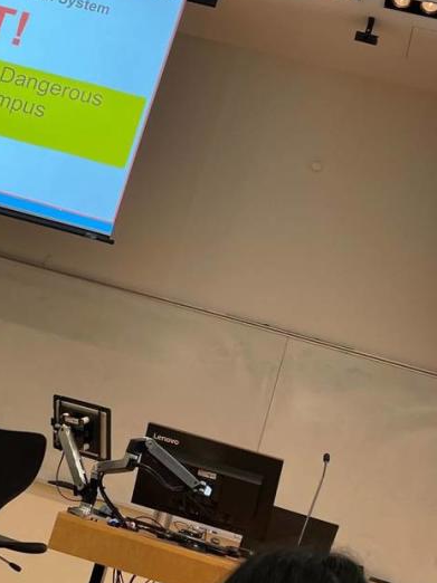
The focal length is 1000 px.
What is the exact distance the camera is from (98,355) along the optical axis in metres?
5.48

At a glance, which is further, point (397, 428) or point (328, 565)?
point (397, 428)

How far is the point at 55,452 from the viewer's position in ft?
17.6

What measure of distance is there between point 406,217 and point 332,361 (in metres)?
0.91

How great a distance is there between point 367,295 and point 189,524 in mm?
2296

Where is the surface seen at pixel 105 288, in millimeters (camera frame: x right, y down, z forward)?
(-620, -21, 5545)

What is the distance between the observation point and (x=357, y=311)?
546 cm

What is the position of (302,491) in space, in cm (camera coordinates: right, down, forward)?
(44, 103, 529)

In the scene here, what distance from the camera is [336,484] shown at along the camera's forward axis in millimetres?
5269

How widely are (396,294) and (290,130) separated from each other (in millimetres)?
1116

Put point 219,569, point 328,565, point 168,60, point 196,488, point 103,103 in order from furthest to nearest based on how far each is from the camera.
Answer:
point 168,60 > point 103,103 > point 196,488 > point 219,569 > point 328,565

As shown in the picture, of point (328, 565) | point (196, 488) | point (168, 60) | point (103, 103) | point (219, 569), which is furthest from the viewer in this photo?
point (168, 60)

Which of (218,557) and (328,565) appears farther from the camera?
(218,557)

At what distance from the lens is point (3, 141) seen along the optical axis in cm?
490

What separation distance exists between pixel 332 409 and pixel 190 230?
4.14ft

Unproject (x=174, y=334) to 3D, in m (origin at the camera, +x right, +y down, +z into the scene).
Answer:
(-0.24, 0.23, 5.49)

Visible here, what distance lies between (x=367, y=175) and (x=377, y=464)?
1.58 meters

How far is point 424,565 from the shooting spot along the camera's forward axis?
5164 mm

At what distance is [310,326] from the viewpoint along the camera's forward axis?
5465 millimetres

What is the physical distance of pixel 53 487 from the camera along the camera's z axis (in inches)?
212

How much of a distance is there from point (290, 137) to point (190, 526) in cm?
280

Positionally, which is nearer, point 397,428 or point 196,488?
point 196,488

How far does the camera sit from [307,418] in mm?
5345
